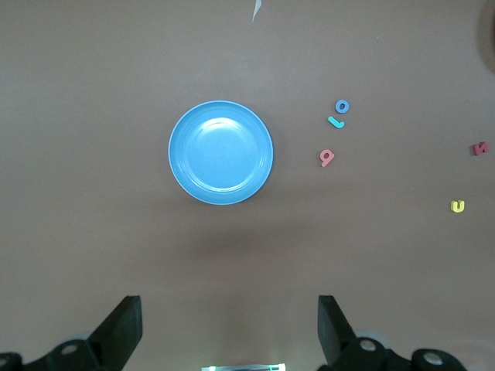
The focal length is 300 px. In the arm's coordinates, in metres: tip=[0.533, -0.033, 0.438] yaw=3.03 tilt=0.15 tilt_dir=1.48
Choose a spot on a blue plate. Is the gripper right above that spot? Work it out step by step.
Blue plate: at (220, 147)
Spot straight below the gripper: (243, 168)
Offset right in the picture ≈ -0.044 m
Offset up in the picture ≈ 0.041 m
Picture right, in the arm's axes = (cos(yaw), sin(yaw)) = (cos(3.03), sin(3.03)) = (-0.994, 0.111)
Picture up, in the arm's axes = (-sin(yaw), cos(yaw)) = (-0.111, -0.994)
Move = offset right × picture right + offset up × picture up = -0.044 × (-0.994, 0.111) + 0.041 × (-0.111, -0.994) = (0.039, -0.046) m
New position = tip + move = (0.533, -0.033) + (0.039, -0.046) = (0.572, -0.079) m
Distance to move = √(0.039² + (-0.046)²) = 0.060 m
Lined up (within 0.02 m)? 0.060 ≥ 0.02, so no
